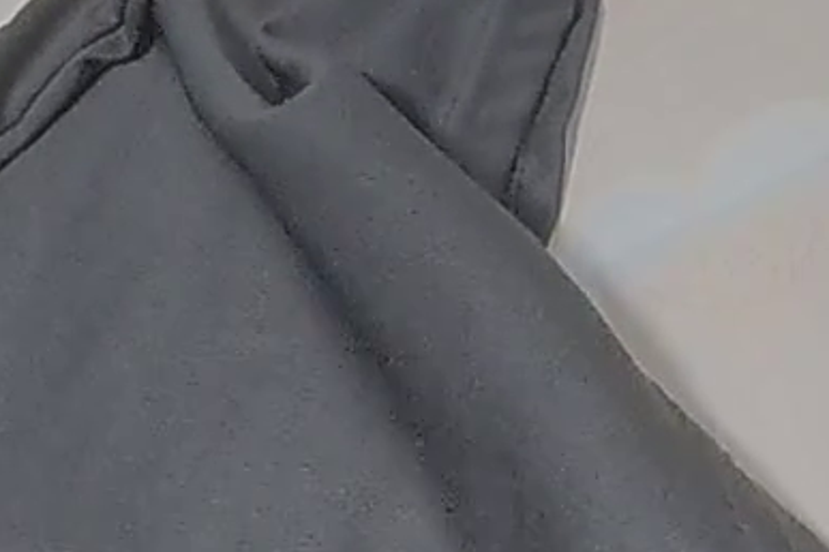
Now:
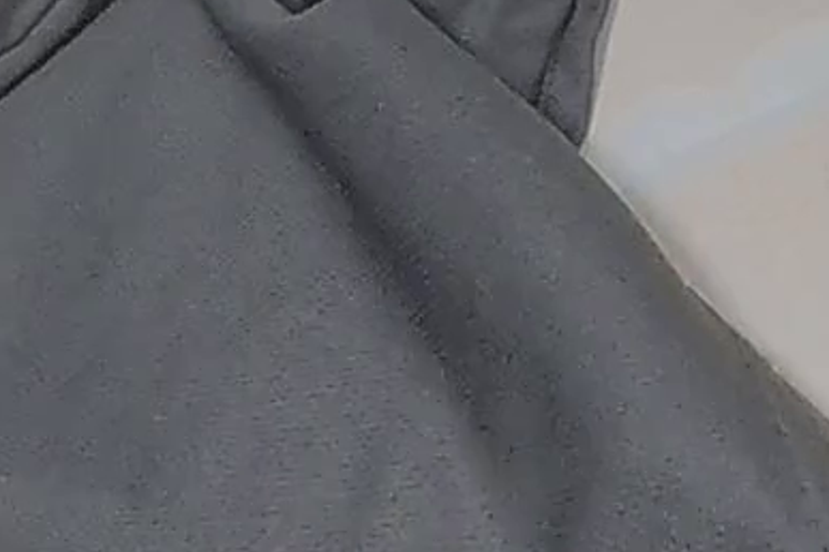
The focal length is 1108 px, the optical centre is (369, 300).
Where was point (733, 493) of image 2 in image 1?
out of view
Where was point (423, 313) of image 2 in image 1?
[397, 403]
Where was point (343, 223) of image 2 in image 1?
[321, 311]
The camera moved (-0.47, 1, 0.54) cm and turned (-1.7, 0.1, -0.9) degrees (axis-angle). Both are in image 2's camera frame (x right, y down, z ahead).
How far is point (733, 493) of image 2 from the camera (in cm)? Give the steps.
Same point in image 1: out of view, so can't triangulate
Depth by eye ≈ 14.0 cm
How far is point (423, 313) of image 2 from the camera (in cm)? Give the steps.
Same point in image 1: (397, 403)
Lens distortion: small
With the camera's turn undone = (397, 403) rotated by (1.7, -0.1, 0.9) degrees = (394, 370)
Disparity in y = 370 - 313 = 57 px
Pixels from centre = 370 - 300 = 70 px
Depth = (focal length × move down - pixels from centre × move ahead) / disparity = (1108 × 1 - 70 × 0.54) / 57 = (1108 - 37.8) / 57 = 1070.2 / 57 = 18.8 cm
